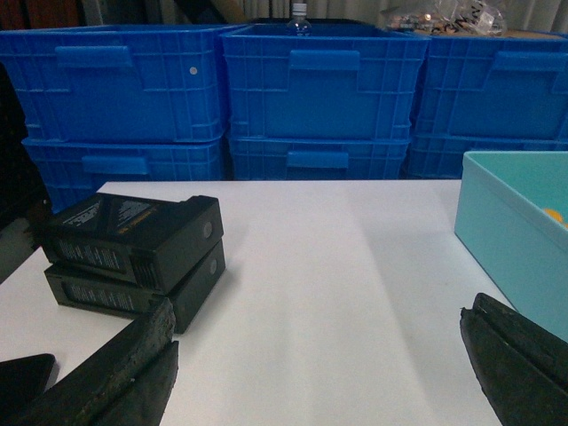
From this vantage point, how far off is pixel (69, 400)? Looking through the camera, pixel (69, 400) is about 2.5 inches away.
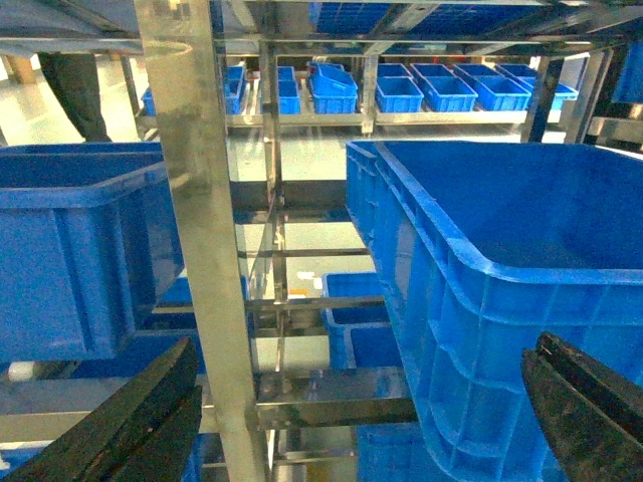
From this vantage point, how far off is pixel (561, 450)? Looking through the camera, pixel (561, 450) is about 3.5 inches away.
